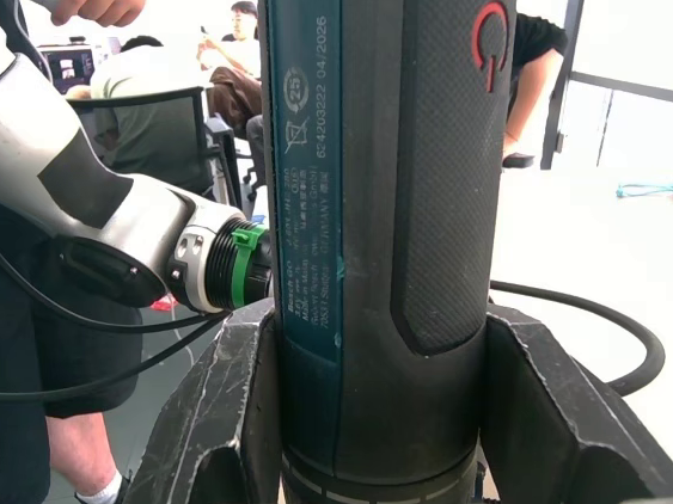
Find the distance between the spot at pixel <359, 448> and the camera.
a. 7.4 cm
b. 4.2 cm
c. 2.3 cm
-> a. 7.4 cm
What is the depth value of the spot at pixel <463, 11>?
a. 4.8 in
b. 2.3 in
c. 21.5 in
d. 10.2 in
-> b. 2.3 in
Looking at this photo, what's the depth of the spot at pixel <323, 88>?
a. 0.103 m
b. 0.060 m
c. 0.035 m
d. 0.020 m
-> b. 0.060 m
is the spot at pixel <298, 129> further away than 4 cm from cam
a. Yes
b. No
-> a. Yes
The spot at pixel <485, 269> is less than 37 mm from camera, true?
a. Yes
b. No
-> b. No
